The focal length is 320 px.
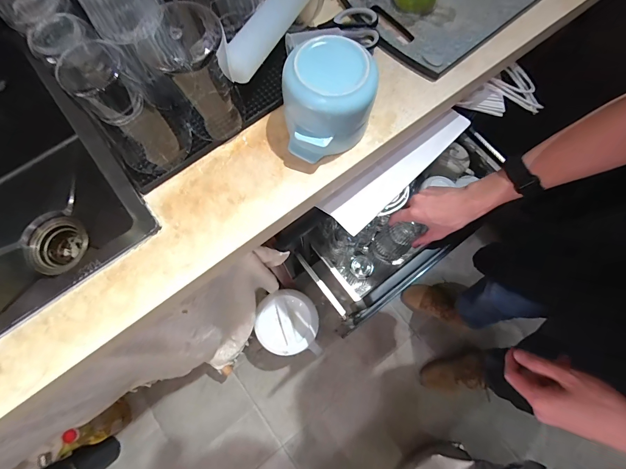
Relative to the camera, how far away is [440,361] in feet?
3.42

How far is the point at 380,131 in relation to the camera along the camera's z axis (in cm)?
39.4

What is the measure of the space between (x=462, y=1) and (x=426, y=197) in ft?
0.87

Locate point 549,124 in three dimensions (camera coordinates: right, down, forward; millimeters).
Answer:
(497, -230, 669)

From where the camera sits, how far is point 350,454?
0.98m

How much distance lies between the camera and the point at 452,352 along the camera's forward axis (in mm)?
1050

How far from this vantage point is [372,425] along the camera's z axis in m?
1.02

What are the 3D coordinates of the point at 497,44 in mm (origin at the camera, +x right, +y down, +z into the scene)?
(239, -246, 414)

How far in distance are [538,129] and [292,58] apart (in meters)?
0.62

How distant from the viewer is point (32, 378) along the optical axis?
0.996ft

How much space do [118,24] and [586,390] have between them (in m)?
0.58

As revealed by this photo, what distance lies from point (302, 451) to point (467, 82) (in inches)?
41.50

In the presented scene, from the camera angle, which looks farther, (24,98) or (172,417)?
(172,417)

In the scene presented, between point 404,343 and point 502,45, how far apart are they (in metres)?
0.89

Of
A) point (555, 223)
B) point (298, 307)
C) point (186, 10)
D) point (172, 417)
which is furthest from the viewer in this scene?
point (172, 417)

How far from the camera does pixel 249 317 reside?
0.76 metres

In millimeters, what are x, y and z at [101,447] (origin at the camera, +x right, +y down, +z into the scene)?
(-611, 616, 915)

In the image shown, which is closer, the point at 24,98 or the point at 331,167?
the point at 331,167

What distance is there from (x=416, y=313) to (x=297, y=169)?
0.87m

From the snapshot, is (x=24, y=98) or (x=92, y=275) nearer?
(x=92, y=275)

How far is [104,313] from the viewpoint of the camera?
1.051ft

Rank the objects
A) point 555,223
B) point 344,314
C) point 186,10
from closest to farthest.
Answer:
point 186,10 < point 555,223 < point 344,314

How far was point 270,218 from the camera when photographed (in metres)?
0.36
